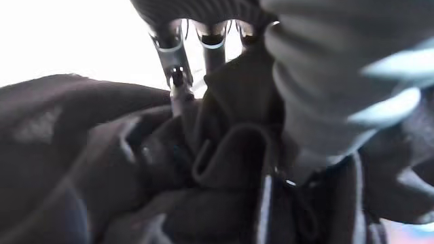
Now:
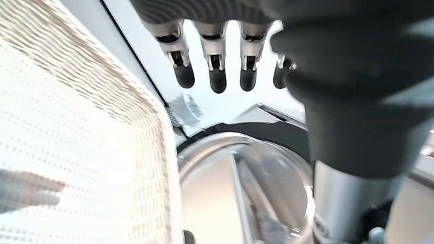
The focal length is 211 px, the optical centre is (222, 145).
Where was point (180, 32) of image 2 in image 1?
moved
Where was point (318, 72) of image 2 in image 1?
on the gripper
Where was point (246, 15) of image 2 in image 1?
on the gripper
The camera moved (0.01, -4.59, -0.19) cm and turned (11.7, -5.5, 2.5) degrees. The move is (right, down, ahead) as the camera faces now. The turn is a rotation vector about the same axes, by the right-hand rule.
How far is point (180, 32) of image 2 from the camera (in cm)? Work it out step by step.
In image 1: it moved, so can't triangulate
Estimated depth ~ 11.5 cm
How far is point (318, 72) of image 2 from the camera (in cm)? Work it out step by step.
In image 1: it moves with the camera, so can't triangulate
Estimated depth ~ 5.7 cm
